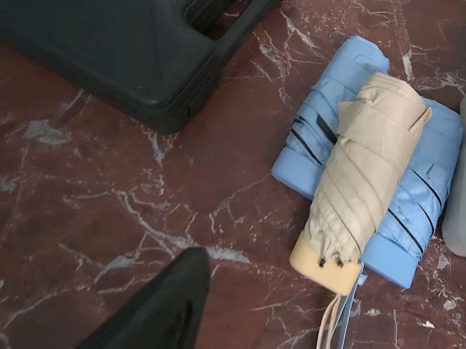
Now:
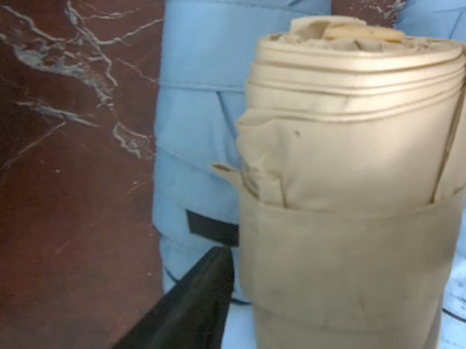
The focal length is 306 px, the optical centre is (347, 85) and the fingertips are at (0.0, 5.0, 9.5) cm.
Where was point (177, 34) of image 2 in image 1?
[336, 66]
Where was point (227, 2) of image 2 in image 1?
[359, 65]
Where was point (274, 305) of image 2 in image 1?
[355, 136]
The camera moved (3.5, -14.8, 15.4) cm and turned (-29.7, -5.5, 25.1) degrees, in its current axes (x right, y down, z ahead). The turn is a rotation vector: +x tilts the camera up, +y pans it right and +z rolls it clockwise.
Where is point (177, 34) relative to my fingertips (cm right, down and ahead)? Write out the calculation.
Match in image 1: (336, 66)
Lens distortion: small
Without the rotation = (336, 66) rotated by (29.7, 5.5, -25.1) degrees = (318, -108)
Shift in y = -108 − 34 = -142 px
Pixels from centre = -108 − 85 = -193 px
Depth = (focal length × move down − pixels from centre × move ahead) / shift = (306 × (-14.8) − (-193) × 15.4) / (-142) = (-4528.8 − (-2972.2)) / (-142) = -1556.6 / (-142) = 11.0 cm
Right of the camera = (x − centre x) × depth / focal length = (177 − 347) × 11.0 / 306 = -6.1 cm
Down from the camera = (y − centre y) × depth / focal length = (34 − 85) × 11.0 / 306 = -1.8 cm
From the fingertips = (right, down, depth) − fingertips = (-6.1, -1.8, 11.0) − (0.0, 5.0, 9.5) = (-6.1, -6.8, 1.5) cm
Would closing now pinch that exact spot? no
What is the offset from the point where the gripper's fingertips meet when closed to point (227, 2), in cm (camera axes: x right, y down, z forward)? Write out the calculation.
Match in image 1: (359, 65)
Lens distortion: small
Without the rotation = (359, 65) rotated by (29.7, 5.5, -25.1) degrees = (342, -124)
Shift in y = -124 − 2 = -126 px
Pixels from centre = -124 − 85 = -209 px
Depth = (focal length × move down − pixels from centre × move ahead) / shift = (306 × (-14.8) − (-209) × 15.4) / (-126) = (-4528.8 − (-3218.6)) / (-126) = -1310.2 / (-126) = 10.4 cm
Right of the camera = (x − centre x) × depth / focal length = (227 − 347) × 10.4 / 306 = -4.1 cm
Down from the camera = (y − centre y) × depth / focal length = (2 − 85) × 10.4 / 306 = -2.8 cm
From the fingertips = (right, down, depth) − fingertips = (-4.1, -2.8, 10.4) − (0.0, 5.0, 9.5) = (-4.1, -7.8, 0.9) cm
Would closing now pinch that exact spot? no
